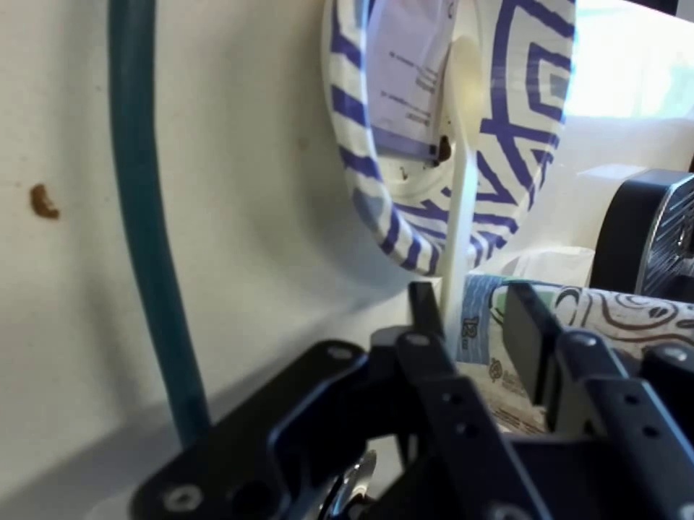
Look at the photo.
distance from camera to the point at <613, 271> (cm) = 42.2
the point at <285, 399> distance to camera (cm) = 10.4
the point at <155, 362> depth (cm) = 14.5
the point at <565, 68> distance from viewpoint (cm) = 21.1
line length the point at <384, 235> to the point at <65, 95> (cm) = 8.3
